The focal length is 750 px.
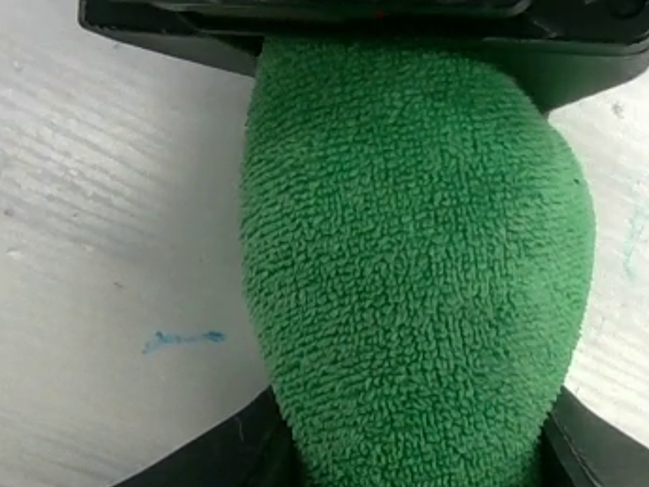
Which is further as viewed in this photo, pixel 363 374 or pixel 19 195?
pixel 19 195

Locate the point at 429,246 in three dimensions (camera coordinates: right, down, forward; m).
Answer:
(0.013, 0.000, 0.094)

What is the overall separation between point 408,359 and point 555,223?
0.027m

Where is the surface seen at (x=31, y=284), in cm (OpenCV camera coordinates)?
(-5.8, 0.8, 15.7)

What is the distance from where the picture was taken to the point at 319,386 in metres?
0.097

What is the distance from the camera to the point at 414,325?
0.094 metres

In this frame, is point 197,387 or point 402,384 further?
point 197,387

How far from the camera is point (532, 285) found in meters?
0.095

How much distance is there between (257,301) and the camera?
4.08 inches

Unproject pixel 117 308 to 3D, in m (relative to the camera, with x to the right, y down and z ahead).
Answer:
(-0.041, 0.013, 0.157)

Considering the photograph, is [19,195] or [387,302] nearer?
[387,302]

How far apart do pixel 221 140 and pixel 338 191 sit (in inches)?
3.01

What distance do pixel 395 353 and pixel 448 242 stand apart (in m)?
0.016

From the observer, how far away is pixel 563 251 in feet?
0.324

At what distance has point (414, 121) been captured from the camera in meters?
0.095

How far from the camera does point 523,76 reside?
10.0 cm

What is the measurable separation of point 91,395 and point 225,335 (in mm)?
28

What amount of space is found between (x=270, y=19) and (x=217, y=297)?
7.7 cm

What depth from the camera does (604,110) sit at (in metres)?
0.179

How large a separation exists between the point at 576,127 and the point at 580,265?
0.279ft

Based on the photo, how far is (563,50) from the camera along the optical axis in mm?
83
